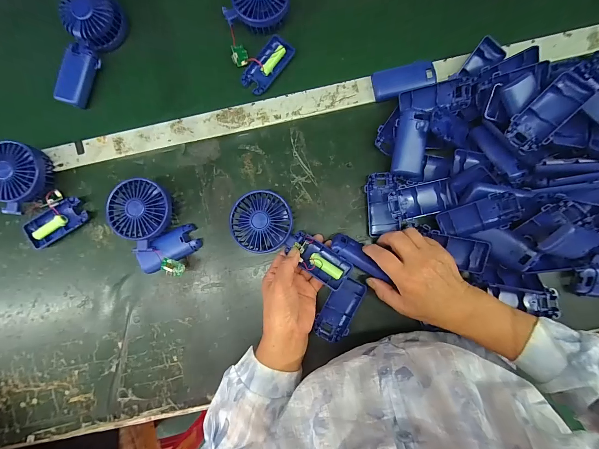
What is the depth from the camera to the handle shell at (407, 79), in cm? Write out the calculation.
Edge pixels: (373, 88), (435, 71)
Real span across the view ~ 9.7 cm
Span in pixels = sqrt((435 - 373)**2 + (88 - 71)**2) = 64 px
Focal length ~ 280 px
Distance = focal length * real span / span in pixels = 280 * 9.7 / 64 = 42.4 cm
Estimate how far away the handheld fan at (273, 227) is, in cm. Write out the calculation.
Edge pixels: (242, 196), (336, 289)
Real span across the view ~ 18.9 cm
Span in pixels = sqrt((336 - 242)**2 + (289 - 196)**2) = 132 px
Distance = focal length * real span / span in pixels = 280 * 18.9 / 132 = 40.1 cm
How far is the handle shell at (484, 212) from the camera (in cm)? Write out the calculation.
Edge pixels: (438, 226), (520, 204)
Real span across the view ~ 11.2 cm
Span in pixels = sqrt((520 - 438)**2 + (226 - 204)**2) = 85 px
Distance = focal length * real span / span in pixels = 280 * 11.2 / 85 = 36.9 cm
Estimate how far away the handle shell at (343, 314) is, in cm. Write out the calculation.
Edge pixels: (352, 279), (326, 340)
Real span across the view ~ 9.7 cm
Span in pixels = sqrt((352 - 326)**2 + (340 - 279)**2) = 66 px
Distance = focal length * real span / span in pixels = 280 * 9.7 / 66 = 41.2 cm
